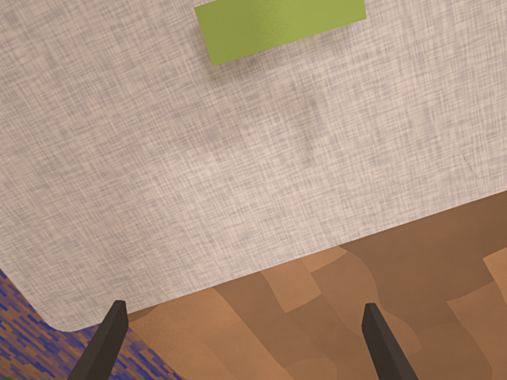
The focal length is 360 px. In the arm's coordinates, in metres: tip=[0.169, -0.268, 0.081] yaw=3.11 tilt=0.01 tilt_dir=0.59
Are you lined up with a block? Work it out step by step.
Block: pixel (268, 23)
Going straight down, the gripper lands at: (248, 196)
Error right in the picture ~ 0.008 m
Error up in the picture ~ 0.092 m
Picture right, in the arm's axes = (cos(yaw), sin(yaw)) = (cos(3.11), sin(3.11)) = (-1.000, 0.032)
Picture up, in the arm's axes = (-sin(yaw), cos(yaw)) = (-0.032, -1.000)
Move = error right * picture right + error up * picture up = 0.008 * (-1.000, 0.032) + 0.092 * (-0.032, -1.000) = (-0.011, -0.092) m
New position = tip + move = (0.169, -0.268) + (-0.011, -0.092) = (0.158, -0.360) m
Distance to move = sqrt((-0.011)**2 + (-0.092)**2) = 0.093 m
Lined up (within 0.02 m)? 0.093 >= 0.02, so no
